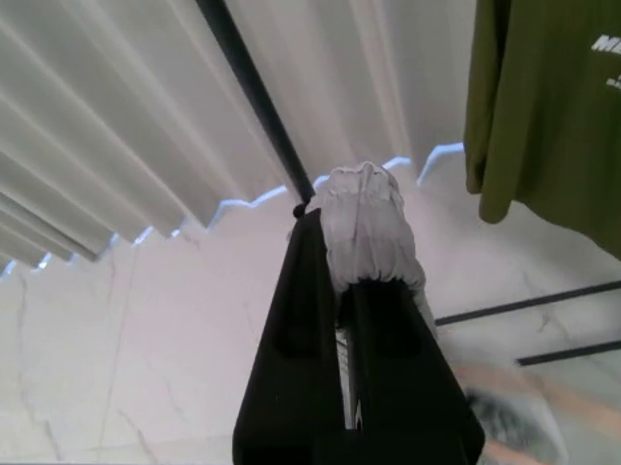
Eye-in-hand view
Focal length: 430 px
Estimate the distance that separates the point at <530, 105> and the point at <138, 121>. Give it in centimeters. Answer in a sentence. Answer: The straight-line distance between the point at <530, 105> and the point at <138, 121> is 106.2 cm.
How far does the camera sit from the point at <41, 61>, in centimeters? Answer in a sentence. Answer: From the lens, the point at <41, 61> is about 104.2 cm away.
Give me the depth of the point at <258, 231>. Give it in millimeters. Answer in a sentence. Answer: Relative to the camera, the point at <258, 231> sits at a depth of 1571 mm.
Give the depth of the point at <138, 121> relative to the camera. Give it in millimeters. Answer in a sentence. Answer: In camera coordinates, the point at <138, 121> has a depth of 1259 mm.
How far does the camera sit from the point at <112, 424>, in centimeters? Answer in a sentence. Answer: The point at <112, 424> is at a depth of 133.2 cm.
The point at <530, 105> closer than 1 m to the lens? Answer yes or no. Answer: yes
